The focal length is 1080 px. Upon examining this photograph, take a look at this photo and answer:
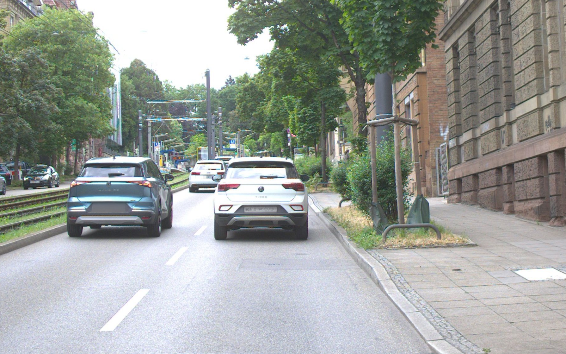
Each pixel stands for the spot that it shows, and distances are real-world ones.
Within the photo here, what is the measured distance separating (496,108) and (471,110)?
3.96 m

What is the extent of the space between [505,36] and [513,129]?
2.18 metres

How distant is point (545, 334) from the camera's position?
895cm

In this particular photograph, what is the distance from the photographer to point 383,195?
18051mm

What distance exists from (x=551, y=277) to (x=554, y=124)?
8.17m

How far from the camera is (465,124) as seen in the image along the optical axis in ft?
96.3

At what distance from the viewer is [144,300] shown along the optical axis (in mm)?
11778

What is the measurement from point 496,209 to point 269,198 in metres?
7.56

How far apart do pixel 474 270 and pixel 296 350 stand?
4.95 m

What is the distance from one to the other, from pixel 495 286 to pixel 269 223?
7.67m

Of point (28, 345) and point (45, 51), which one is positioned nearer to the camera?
point (28, 345)

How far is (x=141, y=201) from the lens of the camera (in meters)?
19.9

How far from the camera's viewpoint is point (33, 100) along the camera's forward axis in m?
69.6

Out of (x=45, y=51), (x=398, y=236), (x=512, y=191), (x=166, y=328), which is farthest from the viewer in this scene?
(x=45, y=51)

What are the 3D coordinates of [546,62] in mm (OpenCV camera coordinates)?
(4956, -2137, 20342)

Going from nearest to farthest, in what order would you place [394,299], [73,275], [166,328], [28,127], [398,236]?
[166,328], [394,299], [73,275], [398,236], [28,127]

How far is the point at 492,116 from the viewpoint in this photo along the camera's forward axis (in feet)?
83.7

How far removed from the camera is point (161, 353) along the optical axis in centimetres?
857

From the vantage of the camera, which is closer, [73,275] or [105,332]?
[105,332]

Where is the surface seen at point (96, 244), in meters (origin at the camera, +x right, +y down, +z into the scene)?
(-3.25, 1.18, 18.92)

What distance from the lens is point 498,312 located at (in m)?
10.2

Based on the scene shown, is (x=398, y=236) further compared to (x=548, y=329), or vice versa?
(x=398, y=236)

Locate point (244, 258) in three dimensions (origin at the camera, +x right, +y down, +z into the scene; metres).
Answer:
(-0.59, 1.23, 16.61)
